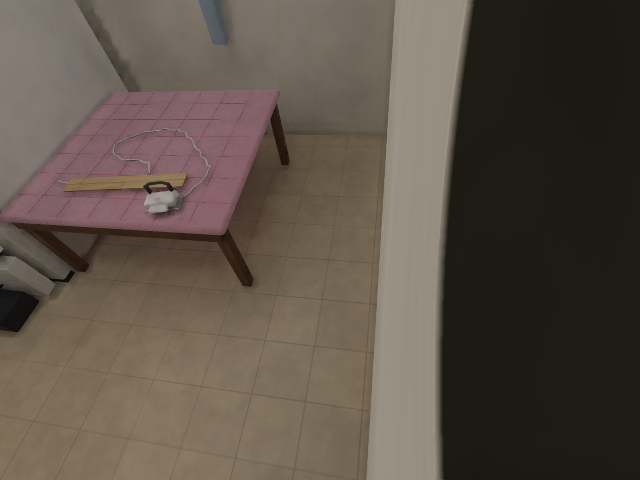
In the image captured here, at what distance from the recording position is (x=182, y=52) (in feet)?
10.761

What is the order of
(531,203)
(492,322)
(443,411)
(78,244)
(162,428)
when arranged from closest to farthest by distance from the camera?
(531,203) < (492,322) < (443,411) < (162,428) < (78,244)

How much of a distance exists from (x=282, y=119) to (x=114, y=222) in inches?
84.26

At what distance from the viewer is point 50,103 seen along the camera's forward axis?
2.688 metres

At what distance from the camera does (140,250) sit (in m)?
3.070

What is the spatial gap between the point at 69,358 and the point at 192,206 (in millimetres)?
1526

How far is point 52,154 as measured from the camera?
2.730 m

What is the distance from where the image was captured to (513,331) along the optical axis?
28.2 centimetres

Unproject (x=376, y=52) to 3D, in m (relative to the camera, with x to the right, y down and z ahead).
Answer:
(0.500, -1.659, 3.009)

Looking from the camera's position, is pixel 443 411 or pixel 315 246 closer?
pixel 443 411

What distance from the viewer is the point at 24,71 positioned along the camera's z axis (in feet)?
8.146

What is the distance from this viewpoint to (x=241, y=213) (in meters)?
3.212

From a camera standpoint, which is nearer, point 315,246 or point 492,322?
point 492,322

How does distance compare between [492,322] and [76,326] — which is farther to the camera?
[76,326]

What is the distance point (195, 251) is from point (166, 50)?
1.993m

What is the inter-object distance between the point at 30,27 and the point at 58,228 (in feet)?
4.986

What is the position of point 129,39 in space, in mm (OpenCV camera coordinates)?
(-1824, -1919, 3256)

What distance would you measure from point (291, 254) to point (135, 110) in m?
1.899

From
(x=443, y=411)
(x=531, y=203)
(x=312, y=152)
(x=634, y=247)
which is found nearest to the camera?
(x=634, y=247)

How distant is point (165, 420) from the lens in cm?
219.0

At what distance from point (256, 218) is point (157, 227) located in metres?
1.098

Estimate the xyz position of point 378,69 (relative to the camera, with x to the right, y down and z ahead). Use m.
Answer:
(0.538, -1.567, 3.126)

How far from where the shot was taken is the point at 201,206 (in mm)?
2212
